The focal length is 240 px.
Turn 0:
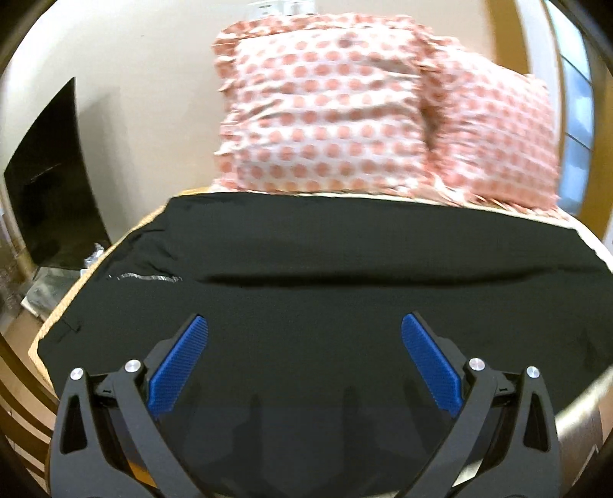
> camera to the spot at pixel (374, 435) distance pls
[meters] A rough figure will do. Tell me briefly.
0.11 metres or so.
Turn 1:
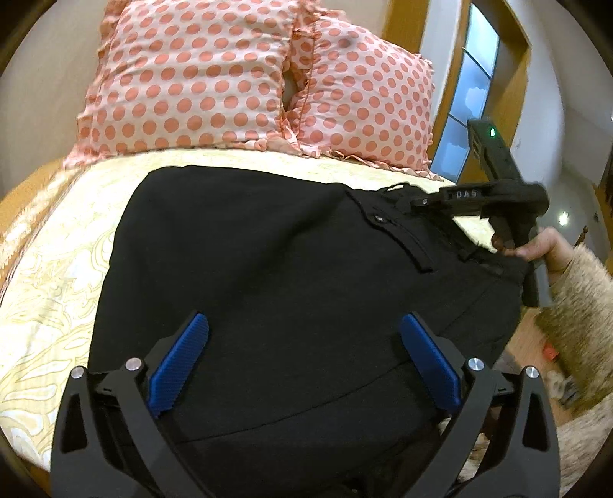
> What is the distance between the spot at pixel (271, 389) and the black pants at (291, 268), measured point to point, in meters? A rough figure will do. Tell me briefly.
approx 0.08 metres
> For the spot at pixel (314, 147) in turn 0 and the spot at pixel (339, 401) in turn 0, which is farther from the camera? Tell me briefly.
The spot at pixel (314, 147) in turn 0.
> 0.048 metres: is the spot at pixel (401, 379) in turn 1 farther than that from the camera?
Yes
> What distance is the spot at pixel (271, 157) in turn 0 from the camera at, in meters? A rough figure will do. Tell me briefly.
Approximately 0.43 metres.
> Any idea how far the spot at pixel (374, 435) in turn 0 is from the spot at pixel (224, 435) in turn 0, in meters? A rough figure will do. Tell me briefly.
About 0.10 metres, straight-line.
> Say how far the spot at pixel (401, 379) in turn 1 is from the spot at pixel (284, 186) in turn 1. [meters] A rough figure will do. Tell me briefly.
0.17 metres or so.
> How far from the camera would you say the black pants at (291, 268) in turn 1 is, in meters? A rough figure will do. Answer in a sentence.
The black pants at (291, 268) in turn 1 sits about 0.15 metres away.
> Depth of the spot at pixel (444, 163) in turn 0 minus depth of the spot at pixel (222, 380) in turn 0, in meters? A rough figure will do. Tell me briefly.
0.29 metres.
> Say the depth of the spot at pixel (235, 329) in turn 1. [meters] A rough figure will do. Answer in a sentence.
I'd say 0.11 metres.
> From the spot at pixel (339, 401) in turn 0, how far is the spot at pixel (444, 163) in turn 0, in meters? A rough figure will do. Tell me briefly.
approx 0.52 metres
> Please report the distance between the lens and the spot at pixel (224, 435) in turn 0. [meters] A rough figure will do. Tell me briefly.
0.11 metres, roughly.
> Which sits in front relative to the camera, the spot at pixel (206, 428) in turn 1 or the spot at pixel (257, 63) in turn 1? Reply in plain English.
The spot at pixel (206, 428) in turn 1, by the look of it.
